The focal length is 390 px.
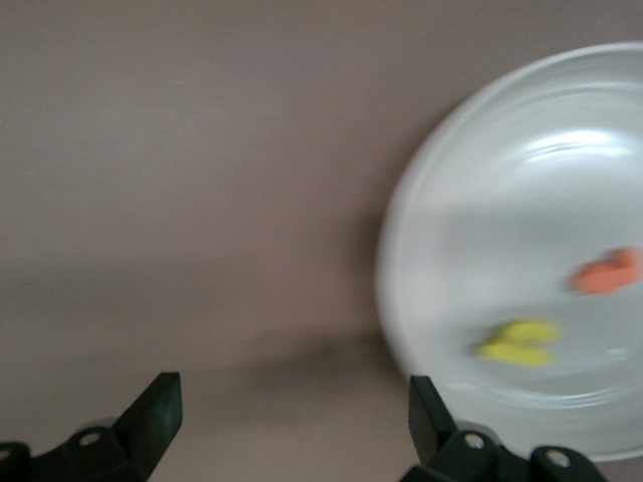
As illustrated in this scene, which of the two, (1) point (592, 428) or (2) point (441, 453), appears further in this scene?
(1) point (592, 428)

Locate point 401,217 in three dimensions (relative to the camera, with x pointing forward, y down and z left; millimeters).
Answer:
(185, -12, -37)

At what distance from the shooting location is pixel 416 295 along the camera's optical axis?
199mm

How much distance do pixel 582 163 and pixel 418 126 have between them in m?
0.082

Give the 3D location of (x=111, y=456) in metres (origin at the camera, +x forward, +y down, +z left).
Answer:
(0.099, 0.055, 0.055)

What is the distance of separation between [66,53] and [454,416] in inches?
10.82

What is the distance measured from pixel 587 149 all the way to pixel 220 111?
0.603 feet

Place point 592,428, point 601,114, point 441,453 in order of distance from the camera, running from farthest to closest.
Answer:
point 592,428 → point 601,114 → point 441,453

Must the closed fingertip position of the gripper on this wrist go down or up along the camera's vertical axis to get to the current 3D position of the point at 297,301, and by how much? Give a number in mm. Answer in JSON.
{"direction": "up", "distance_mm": 27}

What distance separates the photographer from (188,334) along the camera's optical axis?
221 millimetres

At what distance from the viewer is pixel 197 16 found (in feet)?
0.632

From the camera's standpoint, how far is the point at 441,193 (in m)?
0.191

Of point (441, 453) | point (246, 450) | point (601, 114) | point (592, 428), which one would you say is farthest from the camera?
point (246, 450)

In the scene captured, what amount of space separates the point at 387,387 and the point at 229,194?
138mm

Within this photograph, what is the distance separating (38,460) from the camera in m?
0.104

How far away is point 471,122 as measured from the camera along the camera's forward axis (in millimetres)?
180

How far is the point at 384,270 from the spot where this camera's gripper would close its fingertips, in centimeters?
6.7

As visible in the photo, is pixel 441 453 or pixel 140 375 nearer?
pixel 441 453

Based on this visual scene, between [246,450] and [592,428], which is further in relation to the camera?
[246,450]

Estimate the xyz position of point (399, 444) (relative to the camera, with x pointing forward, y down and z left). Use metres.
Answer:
(0.225, 0.118, -0.044)

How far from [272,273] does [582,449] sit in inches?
7.33

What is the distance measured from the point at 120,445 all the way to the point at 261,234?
0.121 m

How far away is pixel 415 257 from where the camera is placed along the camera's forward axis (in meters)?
0.195

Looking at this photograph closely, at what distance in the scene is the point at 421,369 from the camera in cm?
20.0

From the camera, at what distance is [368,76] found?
19.3cm

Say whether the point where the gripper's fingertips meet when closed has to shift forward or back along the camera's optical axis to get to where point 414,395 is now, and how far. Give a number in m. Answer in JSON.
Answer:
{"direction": "back", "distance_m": 0.026}

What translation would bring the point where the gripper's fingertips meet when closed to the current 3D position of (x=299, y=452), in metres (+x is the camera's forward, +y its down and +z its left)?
(0.066, 0.065, 0.004)
